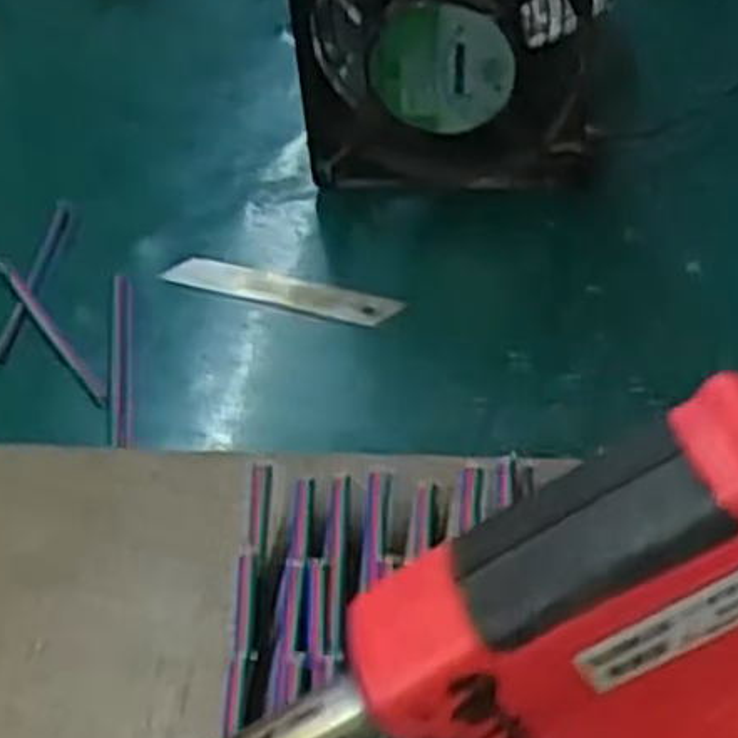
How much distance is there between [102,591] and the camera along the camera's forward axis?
0.376 m

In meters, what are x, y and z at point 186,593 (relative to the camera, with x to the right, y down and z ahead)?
(-0.055, 0.067, 0.373)

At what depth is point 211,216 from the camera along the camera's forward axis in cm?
54.8

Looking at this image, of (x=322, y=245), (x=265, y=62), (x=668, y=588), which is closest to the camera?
(x=668, y=588)

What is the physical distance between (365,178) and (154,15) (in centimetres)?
19.2

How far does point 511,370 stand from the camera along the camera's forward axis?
477 millimetres

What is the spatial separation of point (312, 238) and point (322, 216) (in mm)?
14

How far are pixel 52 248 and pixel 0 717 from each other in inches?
9.62

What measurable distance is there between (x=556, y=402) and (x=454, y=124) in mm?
136

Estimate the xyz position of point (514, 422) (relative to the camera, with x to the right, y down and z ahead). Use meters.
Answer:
(0.054, 0.020, 0.458)

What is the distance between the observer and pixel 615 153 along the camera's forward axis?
544 millimetres

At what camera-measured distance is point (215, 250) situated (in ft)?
1.749

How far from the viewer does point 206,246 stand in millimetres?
534

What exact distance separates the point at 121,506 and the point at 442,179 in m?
0.227

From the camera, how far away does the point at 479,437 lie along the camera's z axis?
17.99 inches

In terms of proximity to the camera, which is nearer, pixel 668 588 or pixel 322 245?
pixel 668 588

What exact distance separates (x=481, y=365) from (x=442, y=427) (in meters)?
0.035

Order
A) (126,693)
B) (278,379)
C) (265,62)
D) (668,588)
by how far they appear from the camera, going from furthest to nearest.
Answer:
(265,62) → (278,379) → (126,693) → (668,588)

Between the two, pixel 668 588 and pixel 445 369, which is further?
pixel 445 369

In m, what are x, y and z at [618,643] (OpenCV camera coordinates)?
(0.039, 0.043, 0.194)

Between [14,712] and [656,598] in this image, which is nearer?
[656,598]

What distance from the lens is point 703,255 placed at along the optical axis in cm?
51.3

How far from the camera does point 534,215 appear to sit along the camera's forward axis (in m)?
0.537
